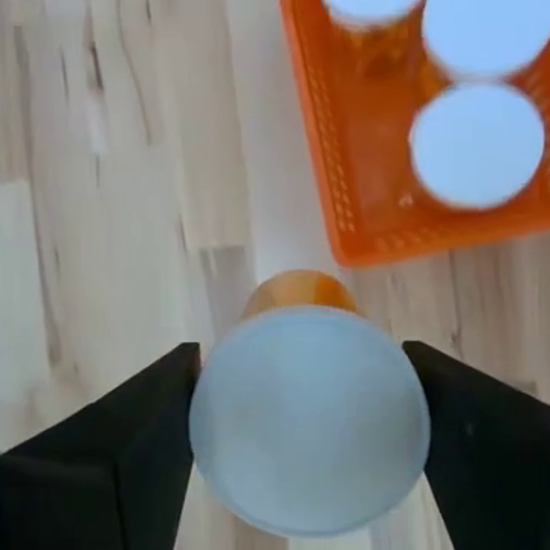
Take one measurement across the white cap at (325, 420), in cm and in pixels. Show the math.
Physical size ≈ 4.2 cm
Opposite edges: (190, 420), (428, 420)
Size in pixels = 428 − 190 = 238 px
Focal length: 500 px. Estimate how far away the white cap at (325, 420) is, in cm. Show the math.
Depth = focal length × physical size ÷ size in pixels = 500 × 4.2 ÷ 238 = 8.8 cm
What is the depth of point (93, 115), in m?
0.28
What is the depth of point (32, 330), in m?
0.29
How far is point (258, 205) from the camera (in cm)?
26.4
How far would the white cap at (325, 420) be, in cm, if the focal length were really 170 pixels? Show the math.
Depth = focal length × physical size ÷ size in pixels = 170 × 4.2 ÷ 238 = 3.0 cm
